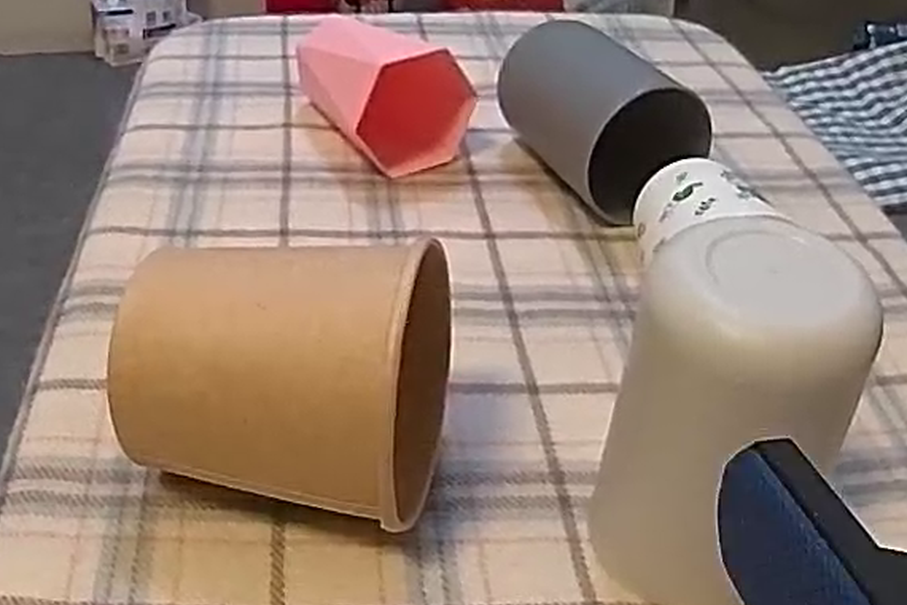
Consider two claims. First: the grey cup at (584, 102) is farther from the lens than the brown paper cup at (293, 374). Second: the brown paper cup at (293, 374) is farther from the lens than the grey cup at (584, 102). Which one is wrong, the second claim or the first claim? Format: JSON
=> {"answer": "the second claim"}
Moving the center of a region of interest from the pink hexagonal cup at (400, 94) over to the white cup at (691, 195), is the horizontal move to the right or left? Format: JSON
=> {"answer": "right"}
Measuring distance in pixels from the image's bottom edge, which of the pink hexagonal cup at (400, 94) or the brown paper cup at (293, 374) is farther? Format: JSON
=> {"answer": "the pink hexagonal cup"}
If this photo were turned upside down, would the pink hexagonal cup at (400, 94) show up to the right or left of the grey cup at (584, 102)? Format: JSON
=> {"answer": "right"}
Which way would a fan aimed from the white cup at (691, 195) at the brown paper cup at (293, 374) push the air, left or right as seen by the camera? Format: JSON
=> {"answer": "left"}
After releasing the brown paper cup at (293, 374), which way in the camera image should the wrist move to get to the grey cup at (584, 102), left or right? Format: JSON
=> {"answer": "right"}
